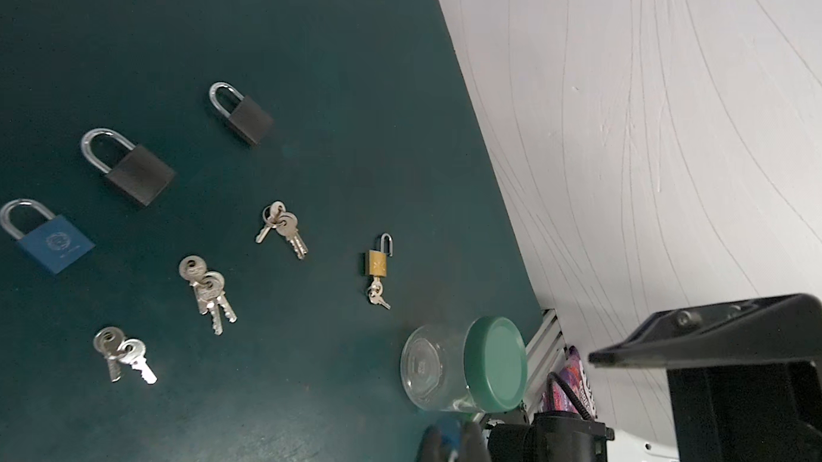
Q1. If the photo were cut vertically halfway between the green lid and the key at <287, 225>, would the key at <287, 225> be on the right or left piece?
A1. left

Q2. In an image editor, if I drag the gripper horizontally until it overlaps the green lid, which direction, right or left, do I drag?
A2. right

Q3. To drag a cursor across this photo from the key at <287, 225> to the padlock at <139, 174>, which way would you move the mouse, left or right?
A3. left

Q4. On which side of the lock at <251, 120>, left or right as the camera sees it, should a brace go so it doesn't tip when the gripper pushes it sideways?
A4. left

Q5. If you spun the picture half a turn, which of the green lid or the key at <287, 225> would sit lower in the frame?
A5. the key

